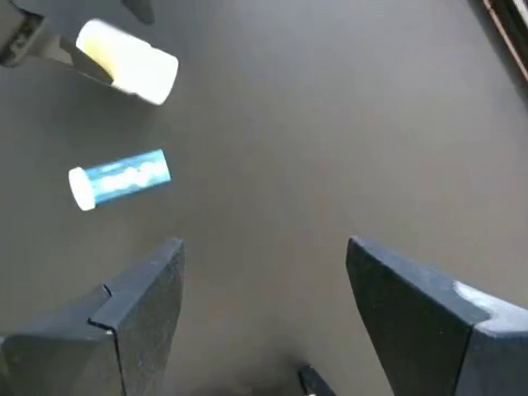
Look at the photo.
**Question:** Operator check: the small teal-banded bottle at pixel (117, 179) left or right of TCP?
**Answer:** Left.

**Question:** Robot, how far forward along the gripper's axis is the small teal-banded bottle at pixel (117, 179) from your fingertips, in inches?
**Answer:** 5.2 in.

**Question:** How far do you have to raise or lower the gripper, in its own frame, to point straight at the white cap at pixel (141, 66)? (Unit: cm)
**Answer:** Up 5.4 cm.

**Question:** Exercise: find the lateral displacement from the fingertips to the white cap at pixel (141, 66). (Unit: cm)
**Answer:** Left 7.5 cm.

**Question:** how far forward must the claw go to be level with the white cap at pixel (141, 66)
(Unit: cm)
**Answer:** 14.9 cm.

